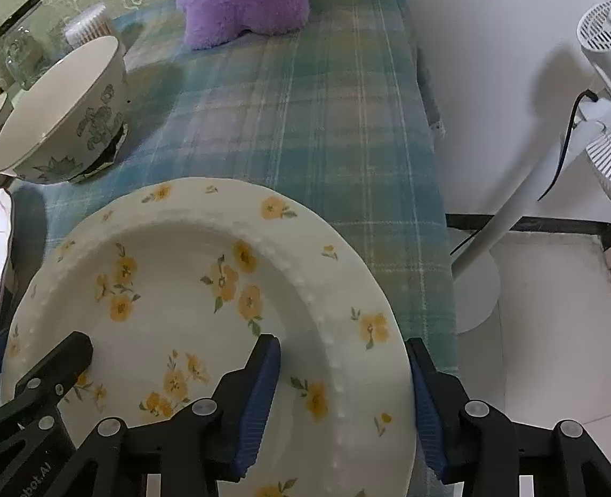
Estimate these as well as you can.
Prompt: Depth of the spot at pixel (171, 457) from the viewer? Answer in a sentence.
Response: From the look of it, the spot at pixel (171, 457) is 0.058 metres from the camera.

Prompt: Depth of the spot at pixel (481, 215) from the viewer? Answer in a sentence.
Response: From the look of it, the spot at pixel (481, 215) is 0.793 metres from the camera.

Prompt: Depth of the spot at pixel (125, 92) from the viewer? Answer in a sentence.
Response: From the look of it, the spot at pixel (125, 92) is 0.188 metres from the camera.

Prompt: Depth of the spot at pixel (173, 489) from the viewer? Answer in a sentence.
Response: From the look of it, the spot at pixel (173, 489) is 0.049 metres from the camera.

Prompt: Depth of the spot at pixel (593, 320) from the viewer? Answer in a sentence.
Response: From the look of it, the spot at pixel (593, 320) is 0.724 metres from the camera.

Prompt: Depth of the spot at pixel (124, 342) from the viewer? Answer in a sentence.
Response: From the look of it, the spot at pixel (124, 342) is 0.142 metres from the camera.

